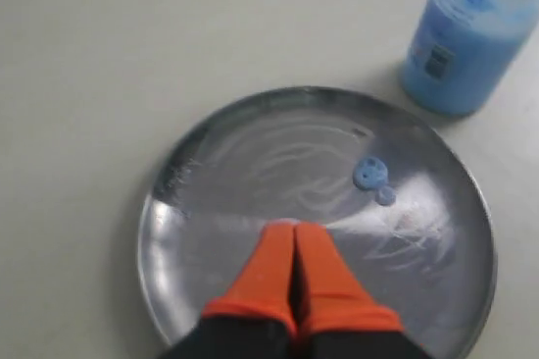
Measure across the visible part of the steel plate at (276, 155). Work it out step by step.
True span: about 26.3 cm
Edges: (144, 208), (491, 234)
Span in the image = sqrt((491 - 144)^2 + (234 - 208)^2) = 348 px
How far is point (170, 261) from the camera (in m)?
0.345
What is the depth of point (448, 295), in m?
0.343
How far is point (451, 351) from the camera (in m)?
0.318
